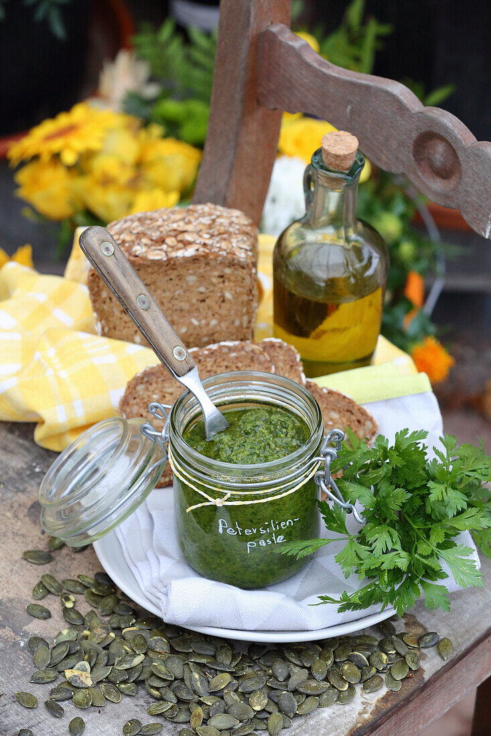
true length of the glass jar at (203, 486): 19 centimetres
